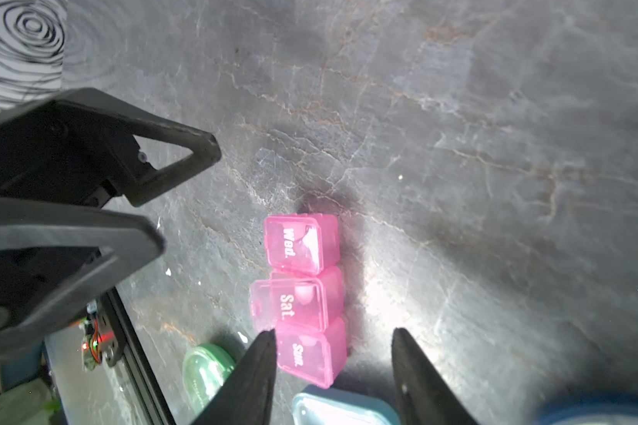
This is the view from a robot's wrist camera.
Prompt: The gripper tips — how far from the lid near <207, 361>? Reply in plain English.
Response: The lid near <207, 361> is located 0.171 meters from the end effector's fingertips.

